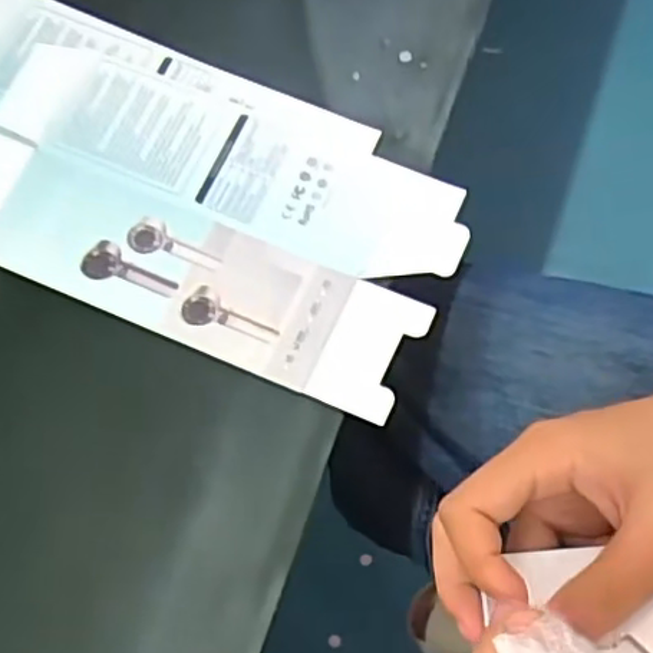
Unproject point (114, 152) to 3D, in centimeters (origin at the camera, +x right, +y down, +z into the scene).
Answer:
(-9.7, -7.8, 40.6)

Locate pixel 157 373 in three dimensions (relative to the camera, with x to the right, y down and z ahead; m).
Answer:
(-0.072, 0.021, 0.361)

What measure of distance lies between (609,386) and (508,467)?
0.25 metres

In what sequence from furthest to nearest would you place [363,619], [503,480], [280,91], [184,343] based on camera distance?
[363,619] → [280,91] → [184,343] → [503,480]

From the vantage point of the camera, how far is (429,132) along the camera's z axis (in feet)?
1.33

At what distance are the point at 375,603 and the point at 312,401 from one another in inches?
28.88

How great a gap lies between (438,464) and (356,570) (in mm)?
521

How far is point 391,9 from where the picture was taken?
429 millimetres

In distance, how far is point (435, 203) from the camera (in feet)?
1.26

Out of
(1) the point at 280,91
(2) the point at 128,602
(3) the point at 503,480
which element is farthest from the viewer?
(1) the point at 280,91

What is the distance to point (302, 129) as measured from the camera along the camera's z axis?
40.1 centimetres

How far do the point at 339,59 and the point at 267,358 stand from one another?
0.510ft

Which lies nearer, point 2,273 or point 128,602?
point 128,602

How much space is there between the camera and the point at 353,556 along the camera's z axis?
1024 millimetres

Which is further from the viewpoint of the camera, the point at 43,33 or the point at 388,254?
the point at 43,33

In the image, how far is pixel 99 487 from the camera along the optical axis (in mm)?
347

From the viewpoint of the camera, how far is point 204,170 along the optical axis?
0.40 m

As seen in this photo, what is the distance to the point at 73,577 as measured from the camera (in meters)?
0.34

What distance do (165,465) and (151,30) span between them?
0.21m

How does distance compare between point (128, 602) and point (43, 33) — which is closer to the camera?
point (128, 602)

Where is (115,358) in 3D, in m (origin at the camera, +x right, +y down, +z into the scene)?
(-0.090, 0.015, 0.365)

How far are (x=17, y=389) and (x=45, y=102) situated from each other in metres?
0.14

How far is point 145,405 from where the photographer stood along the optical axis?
358mm
